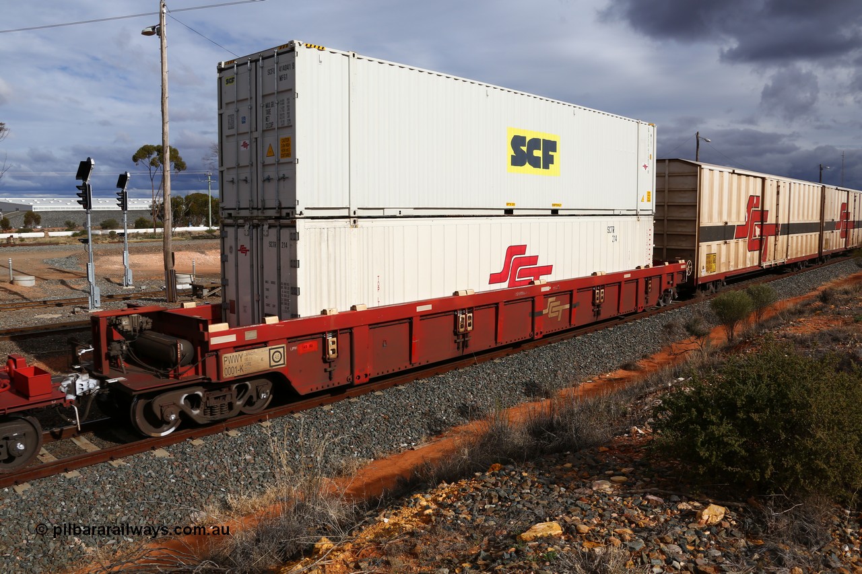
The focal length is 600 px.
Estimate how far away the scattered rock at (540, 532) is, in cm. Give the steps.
Opposite edges: (517, 536), (562, 529)
True size ~ 31.5 cm
Apparent size = sqrt((562 - 517)**2 + (536 - 529)**2) = 46 px
Depth = focal length * true size / apparent size = 600 * 31.5 / 46 = 410.9 cm
